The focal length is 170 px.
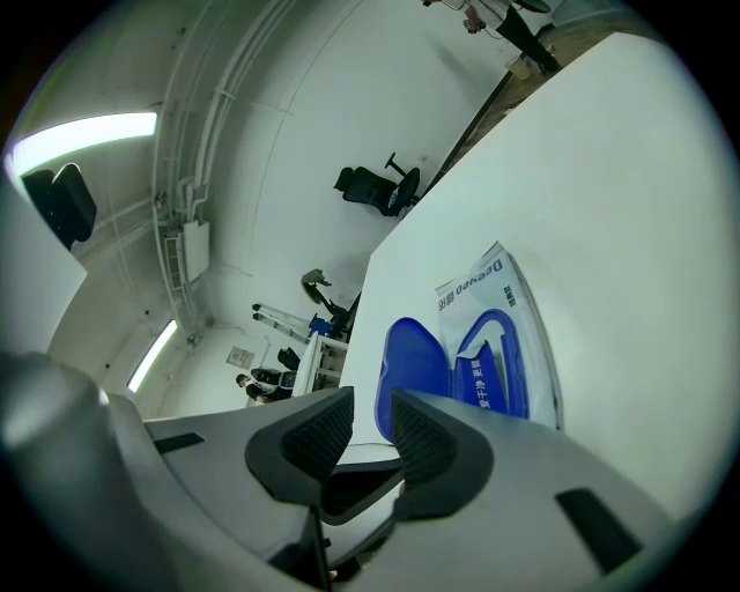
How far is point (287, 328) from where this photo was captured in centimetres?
319.2

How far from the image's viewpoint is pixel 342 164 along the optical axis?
178.1 cm

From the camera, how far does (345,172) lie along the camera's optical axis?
1794mm

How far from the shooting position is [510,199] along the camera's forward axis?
0.572 ft

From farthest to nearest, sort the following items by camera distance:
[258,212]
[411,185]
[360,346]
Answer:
[258,212] > [411,185] > [360,346]

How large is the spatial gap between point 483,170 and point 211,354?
4.29 metres

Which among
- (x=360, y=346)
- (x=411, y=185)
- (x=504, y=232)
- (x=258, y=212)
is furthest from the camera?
(x=258, y=212)

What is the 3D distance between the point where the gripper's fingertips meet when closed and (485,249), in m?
0.22

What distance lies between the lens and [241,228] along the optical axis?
2149 millimetres

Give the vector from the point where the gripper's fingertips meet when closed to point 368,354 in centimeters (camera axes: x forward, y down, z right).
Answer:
(27.2, 6.6, 0.4)

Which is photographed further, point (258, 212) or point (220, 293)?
point (220, 293)

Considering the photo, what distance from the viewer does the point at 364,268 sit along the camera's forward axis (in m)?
2.71

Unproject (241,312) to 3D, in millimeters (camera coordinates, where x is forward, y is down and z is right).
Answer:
(3174, 246, -2696)

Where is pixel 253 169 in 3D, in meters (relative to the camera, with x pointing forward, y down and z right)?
(1.675, -1.690, -1.486)

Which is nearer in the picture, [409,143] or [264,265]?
[409,143]

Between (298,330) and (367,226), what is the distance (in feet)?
7.40

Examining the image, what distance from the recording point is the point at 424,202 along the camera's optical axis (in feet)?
1.33

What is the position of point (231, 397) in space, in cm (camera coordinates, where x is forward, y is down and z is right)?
(237.9, 170.5, -244.3)

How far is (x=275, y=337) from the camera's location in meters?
3.60

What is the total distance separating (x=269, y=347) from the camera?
3437 mm

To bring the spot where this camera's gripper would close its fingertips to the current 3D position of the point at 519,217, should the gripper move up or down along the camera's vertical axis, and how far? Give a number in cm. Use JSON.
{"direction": "up", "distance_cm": 15.2}

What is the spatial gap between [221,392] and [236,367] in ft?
1.87

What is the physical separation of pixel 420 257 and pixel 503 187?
0.19 m

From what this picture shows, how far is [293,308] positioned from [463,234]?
10.872ft

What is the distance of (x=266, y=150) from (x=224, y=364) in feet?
11.85

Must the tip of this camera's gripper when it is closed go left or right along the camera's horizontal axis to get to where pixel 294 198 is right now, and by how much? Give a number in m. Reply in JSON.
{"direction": "left", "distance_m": 0.978}

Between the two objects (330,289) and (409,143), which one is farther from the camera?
(330,289)
